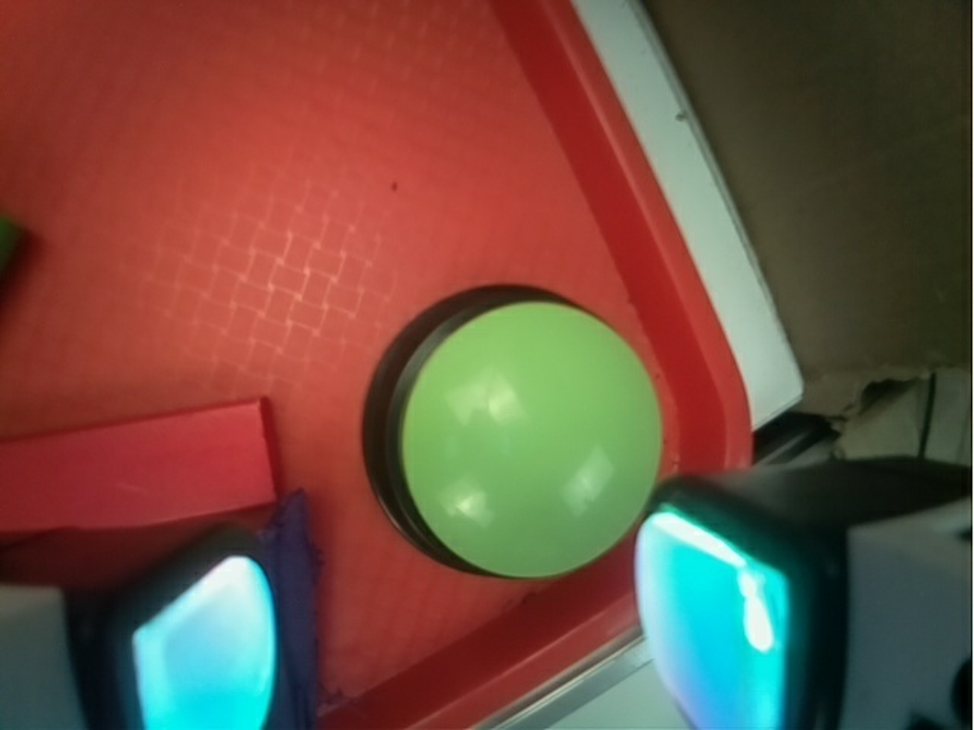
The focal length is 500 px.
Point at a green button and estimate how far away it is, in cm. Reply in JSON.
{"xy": [525, 438], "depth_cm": 12.4}
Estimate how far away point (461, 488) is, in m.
0.121
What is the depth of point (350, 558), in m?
0.149
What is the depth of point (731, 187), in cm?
17.9
